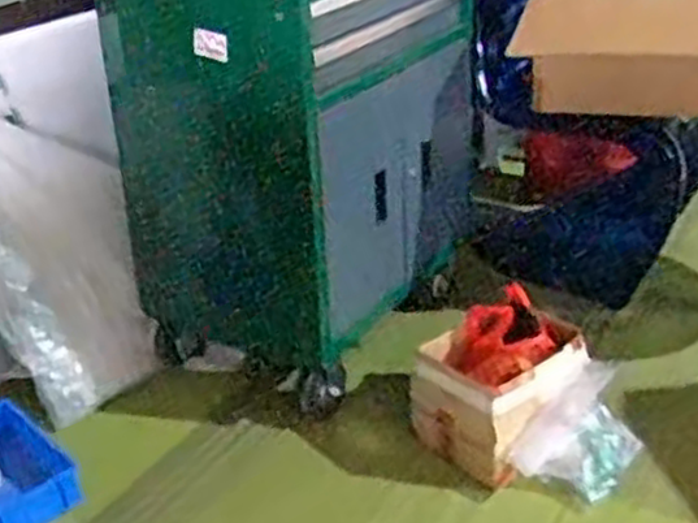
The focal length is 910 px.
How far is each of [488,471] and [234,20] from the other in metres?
0.872

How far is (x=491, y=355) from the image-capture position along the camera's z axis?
1.636 m

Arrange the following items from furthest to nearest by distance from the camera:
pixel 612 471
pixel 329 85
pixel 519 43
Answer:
pixel 519 43 → pixel 329 85 → pixel 612 471

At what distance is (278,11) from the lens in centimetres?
146.1

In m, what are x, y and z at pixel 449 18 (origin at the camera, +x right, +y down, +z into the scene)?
(0.206, -0.500, 1.893)

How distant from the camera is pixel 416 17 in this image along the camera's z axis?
183.7 centimetres

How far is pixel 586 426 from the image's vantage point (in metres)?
1.598

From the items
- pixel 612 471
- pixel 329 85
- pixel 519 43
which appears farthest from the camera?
pixel 519 43

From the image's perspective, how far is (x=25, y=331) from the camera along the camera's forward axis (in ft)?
5.619

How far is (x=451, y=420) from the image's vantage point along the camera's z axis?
1606 mm

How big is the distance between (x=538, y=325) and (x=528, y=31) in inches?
34.06

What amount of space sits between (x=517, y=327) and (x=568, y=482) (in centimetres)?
26.7

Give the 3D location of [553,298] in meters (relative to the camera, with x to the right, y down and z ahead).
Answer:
(0.474, 0.085, 2.202)

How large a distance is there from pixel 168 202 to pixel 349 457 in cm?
60.6

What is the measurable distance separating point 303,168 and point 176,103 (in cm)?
28.3

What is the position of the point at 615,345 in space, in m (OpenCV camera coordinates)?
(0.599, 0.188, 2.150)

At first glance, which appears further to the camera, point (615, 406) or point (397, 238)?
point (397, 238)

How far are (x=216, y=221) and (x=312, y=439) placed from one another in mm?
460

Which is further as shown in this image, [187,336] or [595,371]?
[187,336]

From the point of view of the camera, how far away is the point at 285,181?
1607 millimetres

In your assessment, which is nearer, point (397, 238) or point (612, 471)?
point (612, 471)

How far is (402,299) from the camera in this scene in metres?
2.005

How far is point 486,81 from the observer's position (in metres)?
2.032
